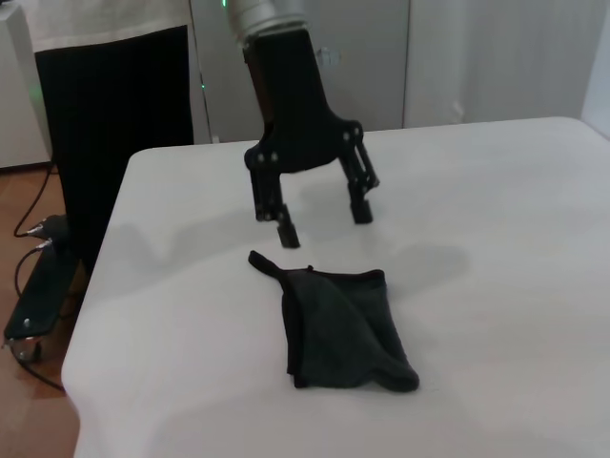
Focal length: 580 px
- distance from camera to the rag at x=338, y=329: 41.3 centimetres
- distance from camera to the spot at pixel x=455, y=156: 68.3 centimetres
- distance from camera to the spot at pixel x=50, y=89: 98.1 centimetres
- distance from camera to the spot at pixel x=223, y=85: 165.7 centimetres
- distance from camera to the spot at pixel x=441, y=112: 161.7 centimetres
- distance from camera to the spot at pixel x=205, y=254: 52.8 centimetres
